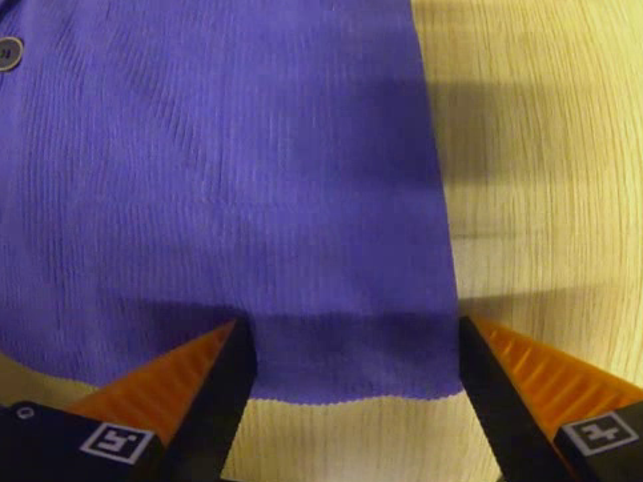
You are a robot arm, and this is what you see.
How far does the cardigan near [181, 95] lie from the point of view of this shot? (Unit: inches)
5.5 in
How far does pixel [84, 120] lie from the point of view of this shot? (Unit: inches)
5.5 in
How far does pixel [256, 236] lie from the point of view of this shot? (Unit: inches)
5.5 in
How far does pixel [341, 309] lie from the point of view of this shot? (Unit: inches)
5.4 in
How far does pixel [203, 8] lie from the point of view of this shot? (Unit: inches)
5.5 in
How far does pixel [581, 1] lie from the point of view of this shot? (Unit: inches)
5.2 in
